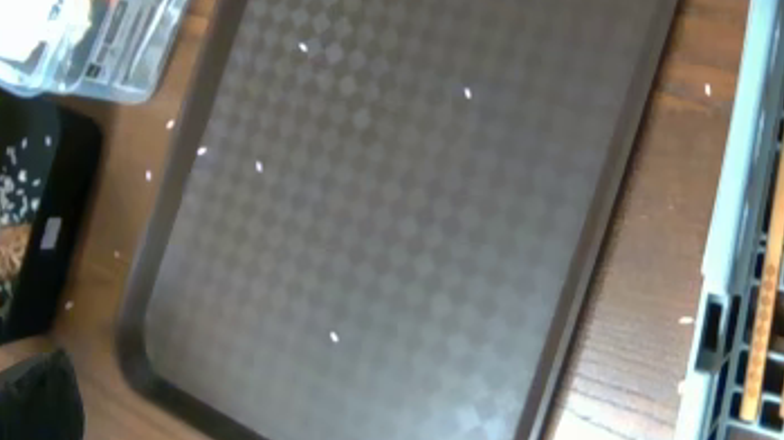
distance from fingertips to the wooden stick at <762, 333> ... 28.3cm.
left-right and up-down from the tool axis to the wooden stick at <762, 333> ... Right: 13.7cm, then down: 14.8cm.
